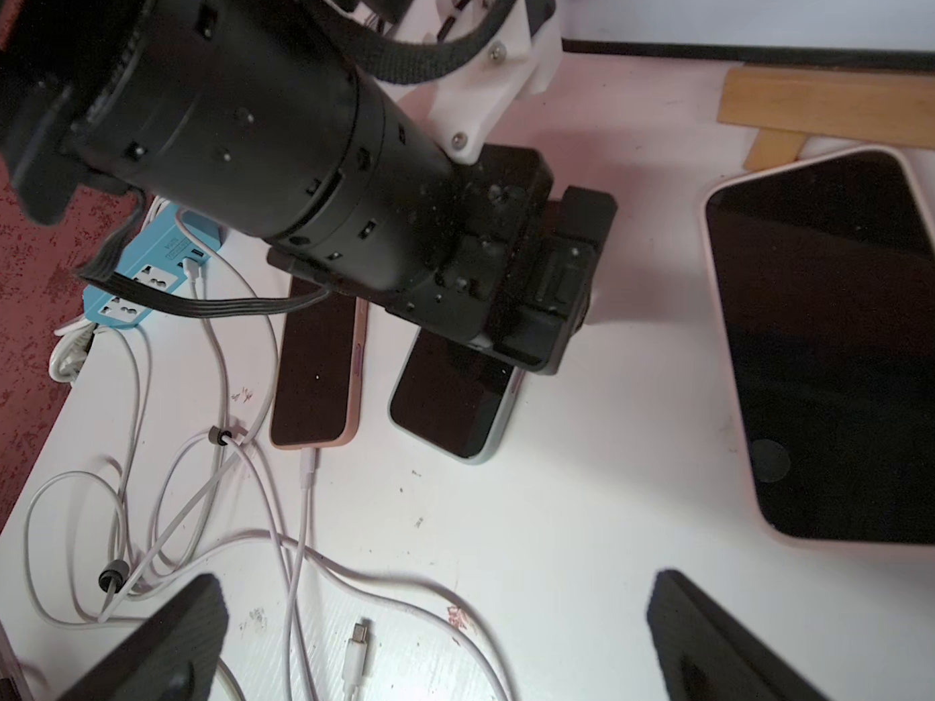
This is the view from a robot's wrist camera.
<question>What's the distance to the phone at pixel [454, 393] from the camera position? Tell me briefly.</question>
<answer>It's about 26.1 cm away.</answer>
<question>Relative to the hand, does the phone at pixel [454, 393] fall on the left or right? Tell me briefly.</question>
<answer>Pretty sure it's right.</answer>
